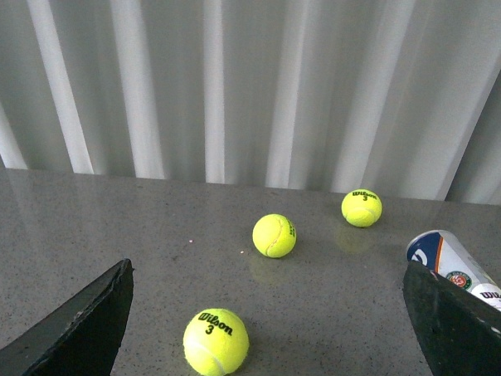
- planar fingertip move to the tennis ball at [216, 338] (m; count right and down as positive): (-0.028, +0.210)
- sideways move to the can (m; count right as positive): +0.244
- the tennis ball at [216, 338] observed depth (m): 0.328
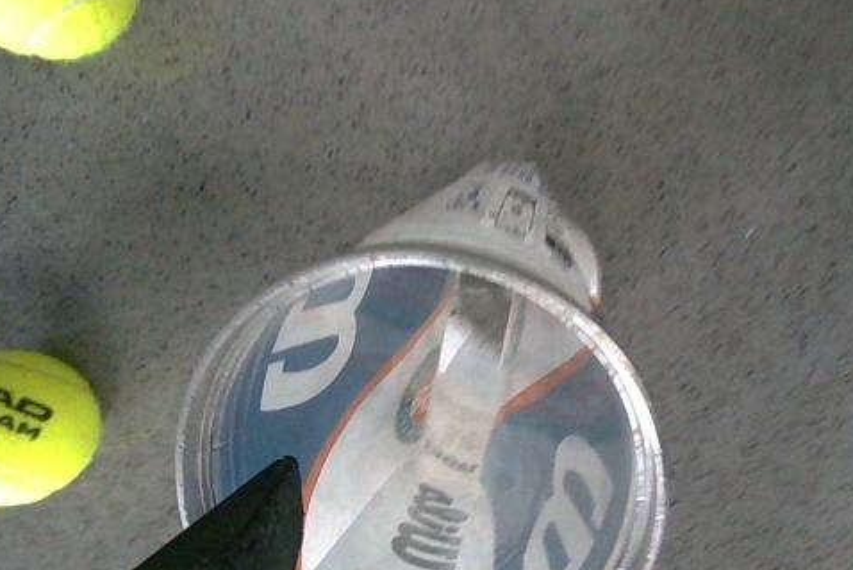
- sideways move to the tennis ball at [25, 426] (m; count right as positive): -0.211
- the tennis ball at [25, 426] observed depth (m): 0.290
